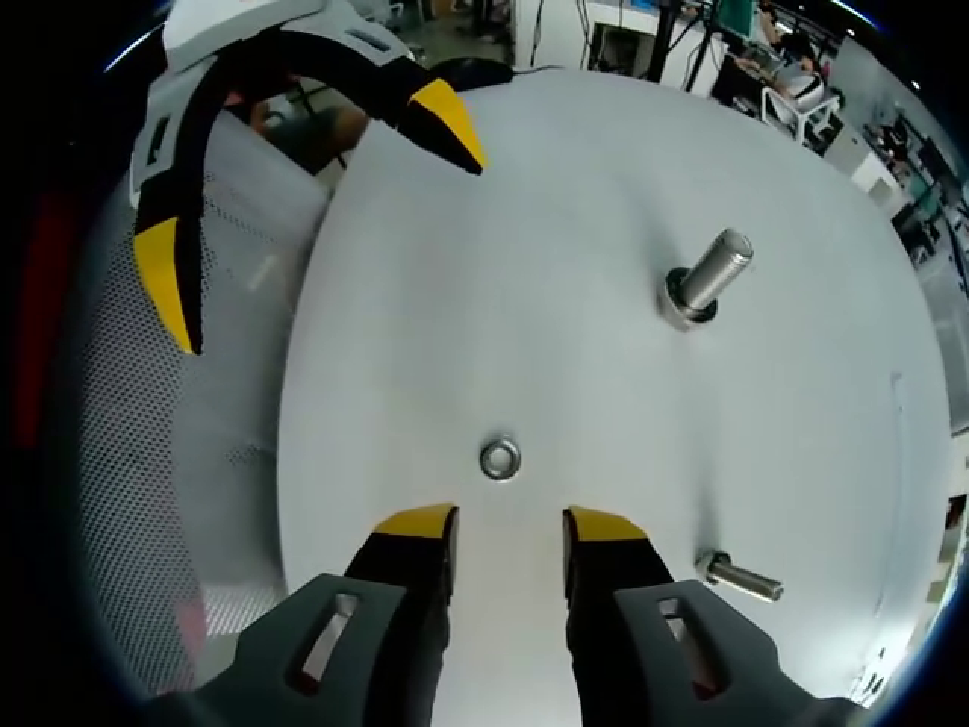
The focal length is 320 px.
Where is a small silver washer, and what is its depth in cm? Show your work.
Location: (500, 458)
Edges: (500, 436), (500, 480)
Apparent size = 480 − 436 = 44 px
Actual size ≈ 2.1 cm
Distance = focal length × actual size ÷ apparent size = 320 × 2.1 ÷ 44 = 15.3 cm
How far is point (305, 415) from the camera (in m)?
0.16
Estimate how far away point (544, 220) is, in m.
0.19
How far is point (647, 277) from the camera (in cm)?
17.3
